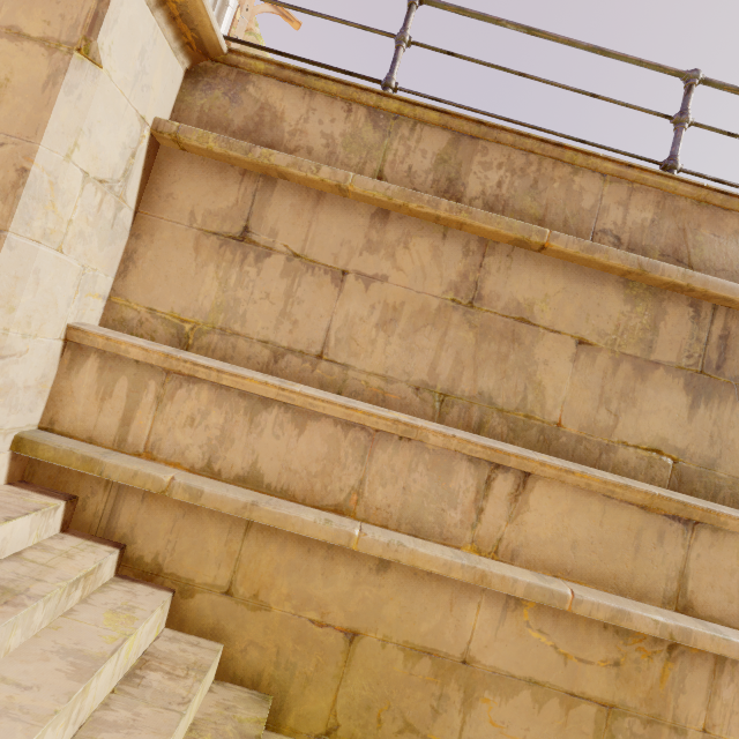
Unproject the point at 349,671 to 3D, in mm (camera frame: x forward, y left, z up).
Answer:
(2143, 117, -1751)

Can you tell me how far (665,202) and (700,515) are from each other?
207 cm

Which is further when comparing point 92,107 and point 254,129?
point 254,129

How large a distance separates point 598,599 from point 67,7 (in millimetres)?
4239

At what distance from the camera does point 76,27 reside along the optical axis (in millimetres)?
1886

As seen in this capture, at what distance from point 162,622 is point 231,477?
0.87m

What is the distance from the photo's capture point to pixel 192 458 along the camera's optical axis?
2203 millimetres

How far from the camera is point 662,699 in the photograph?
2166 mm

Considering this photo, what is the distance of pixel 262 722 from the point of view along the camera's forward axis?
1.95 metres

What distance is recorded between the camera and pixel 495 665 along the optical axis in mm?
2160

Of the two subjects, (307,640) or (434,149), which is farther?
(434,149)

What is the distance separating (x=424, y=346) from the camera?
2.47m

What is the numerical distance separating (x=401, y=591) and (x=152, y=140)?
3.27m

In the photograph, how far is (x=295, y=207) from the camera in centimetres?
252

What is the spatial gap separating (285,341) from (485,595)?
1985 millimetres

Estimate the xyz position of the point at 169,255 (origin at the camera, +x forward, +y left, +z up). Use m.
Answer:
(2.48, 1.34, 0.76)

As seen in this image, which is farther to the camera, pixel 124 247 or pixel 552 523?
pixel 124 247

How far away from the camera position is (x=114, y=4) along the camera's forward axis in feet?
6.31

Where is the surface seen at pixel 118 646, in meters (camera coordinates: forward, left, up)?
(1.67, 1.13, -1.25)

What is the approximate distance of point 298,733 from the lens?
2.12 meters

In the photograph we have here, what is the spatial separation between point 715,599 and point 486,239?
8.58ft
